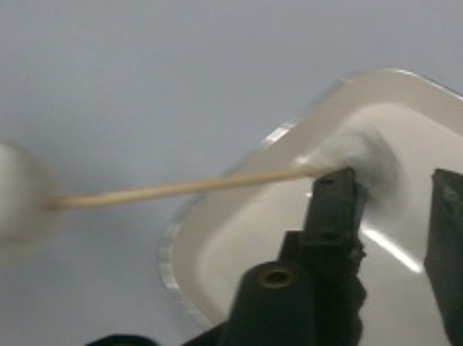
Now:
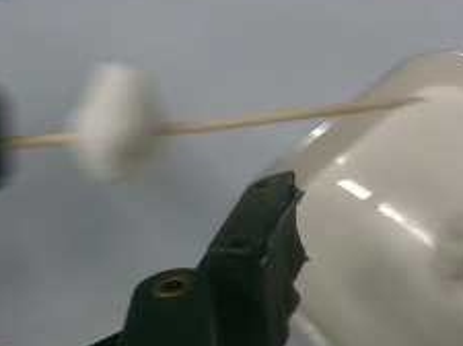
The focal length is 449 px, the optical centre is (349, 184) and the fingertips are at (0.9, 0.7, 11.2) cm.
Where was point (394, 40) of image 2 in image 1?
[336, 57]
